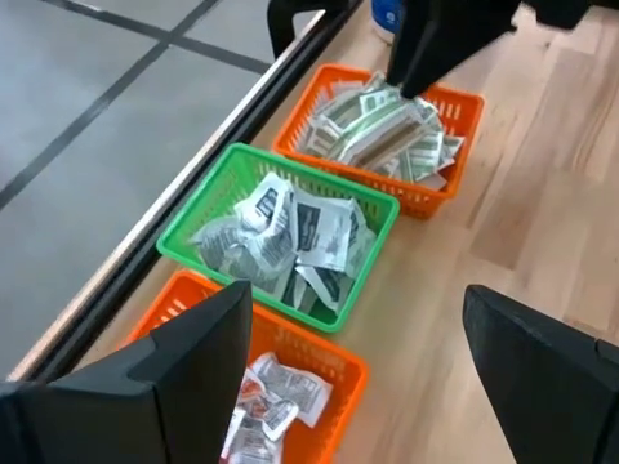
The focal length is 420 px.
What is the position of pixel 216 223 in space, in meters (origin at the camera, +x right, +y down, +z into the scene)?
(-0.073, -0.007, 0.333)

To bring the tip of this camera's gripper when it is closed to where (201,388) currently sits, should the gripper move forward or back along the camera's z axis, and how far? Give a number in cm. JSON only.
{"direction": "back", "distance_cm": 3.7}

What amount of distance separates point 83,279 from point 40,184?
50.1cm

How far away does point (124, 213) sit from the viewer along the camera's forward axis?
58.43 inches

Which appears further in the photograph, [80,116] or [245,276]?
[80,116]

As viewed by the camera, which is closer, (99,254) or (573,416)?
(573,416)

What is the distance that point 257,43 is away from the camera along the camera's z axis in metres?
1.891

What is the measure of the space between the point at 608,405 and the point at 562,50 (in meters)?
0.506

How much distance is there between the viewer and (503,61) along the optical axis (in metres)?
0.449

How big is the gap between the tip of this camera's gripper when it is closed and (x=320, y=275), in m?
0.191

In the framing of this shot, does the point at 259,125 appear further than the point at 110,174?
No

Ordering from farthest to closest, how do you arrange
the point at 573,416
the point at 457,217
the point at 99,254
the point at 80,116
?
the point at 80,116
the point at 99,254
the point at 457,217
the point at 573,416

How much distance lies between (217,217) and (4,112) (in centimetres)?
201.7

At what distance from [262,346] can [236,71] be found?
1.690 meters

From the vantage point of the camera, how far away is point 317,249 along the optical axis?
0.305 meters

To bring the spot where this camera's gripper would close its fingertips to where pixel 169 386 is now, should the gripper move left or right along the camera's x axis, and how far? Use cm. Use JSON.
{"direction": "left", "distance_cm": 3.5}

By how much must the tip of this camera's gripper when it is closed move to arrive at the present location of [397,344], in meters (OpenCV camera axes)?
(0.052, 0.065, 0.203)

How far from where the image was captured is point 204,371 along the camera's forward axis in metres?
0.073

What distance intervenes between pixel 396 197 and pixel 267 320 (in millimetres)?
142

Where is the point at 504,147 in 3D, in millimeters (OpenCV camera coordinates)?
(187, -81, 390)

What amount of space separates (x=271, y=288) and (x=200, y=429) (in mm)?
251

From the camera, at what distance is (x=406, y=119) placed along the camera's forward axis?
0.343 metres

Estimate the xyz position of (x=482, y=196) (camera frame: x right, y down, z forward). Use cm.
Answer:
(15.5, -3.2, 36.7)

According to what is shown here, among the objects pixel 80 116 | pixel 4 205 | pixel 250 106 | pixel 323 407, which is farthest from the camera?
pixel 80 116

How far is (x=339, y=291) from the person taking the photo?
0.301 meters

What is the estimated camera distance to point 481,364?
0.094 metres

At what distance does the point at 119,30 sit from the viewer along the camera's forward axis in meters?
2.080
